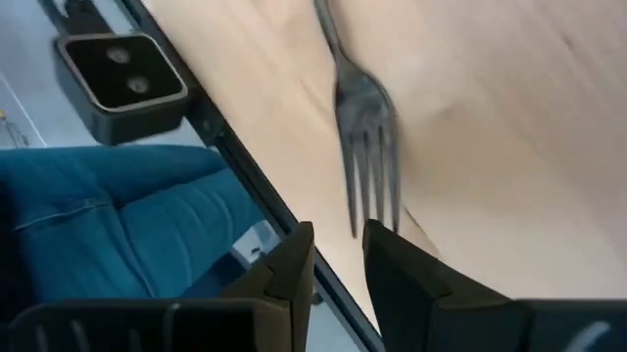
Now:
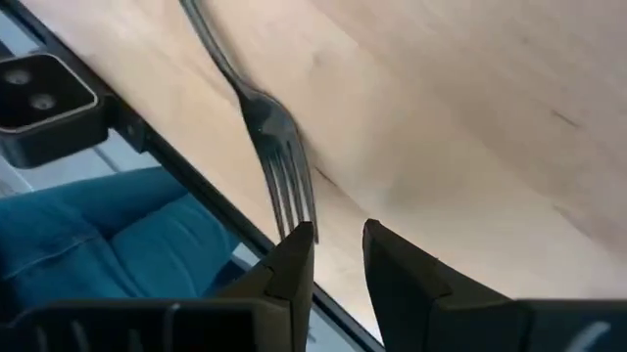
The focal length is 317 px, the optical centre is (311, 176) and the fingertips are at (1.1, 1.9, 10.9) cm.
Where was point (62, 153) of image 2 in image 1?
[140, 136]
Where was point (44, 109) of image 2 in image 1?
[138, 91]
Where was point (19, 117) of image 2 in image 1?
[114, 96]
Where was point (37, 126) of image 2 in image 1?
[132, 109]
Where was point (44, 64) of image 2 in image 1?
[143, 45]
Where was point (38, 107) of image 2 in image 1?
[133, 88]
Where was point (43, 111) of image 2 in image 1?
[137, 94]
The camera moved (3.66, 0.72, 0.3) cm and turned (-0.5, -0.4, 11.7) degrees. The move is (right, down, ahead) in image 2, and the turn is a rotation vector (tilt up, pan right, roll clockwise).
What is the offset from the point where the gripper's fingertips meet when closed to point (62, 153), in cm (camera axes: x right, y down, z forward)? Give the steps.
Same point in image 1: (140, 136)
Lens distortion: small
Without the rotation = (140, 136) rotated by (0.5, 0.4, -11.7) degrees = (138, 169)
Disparity in x = 138 − 62 = 76 px
Pixels from centre = 138 − 311 = -173 px
Depth = (focal length × move right − pixels from centre × move ahead) / disparity = (317 × 3.66 − (-173) × 0.3) / 76 = (1160.22 − (-51.9)) / 76 = 1212.12 / 76 = 15.9 cm
Right of the camera ≈ -12.7 cm
Down from the camera ≈ -1.2 cm
Offset = (right, down, depth) − fingertips = (-12.7, -1.2, 15.9) − (1.1, 1.9, 10.9) = (-13.8, -3.1, 5.0) cm
Between the fingers? no
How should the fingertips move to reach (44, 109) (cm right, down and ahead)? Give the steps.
Same point in image 1: (138, 91)
Lens distortion: small
Without the rotation = (138, 91) rotated by (0.5, 0.4, -11.7) degrees = (127, 125)
Disparity in x = 127 − 44 = 83 px
Pixels from centre = 127 − 311 = -184 px
Depth = (focal length × move right − pixels from centre × move ahead) / disparity = (317 × 3.66 − (-184) × 0.3) / 83 = (1160.22 − (-55.2)) / 83 = 1215.42 / 83 = 14.6 cm
Right of the camera ≈ -12.5 cm
Down from the camera ≈ -3.2 cm
Offset = (right, down, depth) − fingertips = (-12.5, -3.2, 14.6) − (1.1, 1.9, 10.9) = (-13.6, -5.1, 3.7) cm
Between the fingers? no
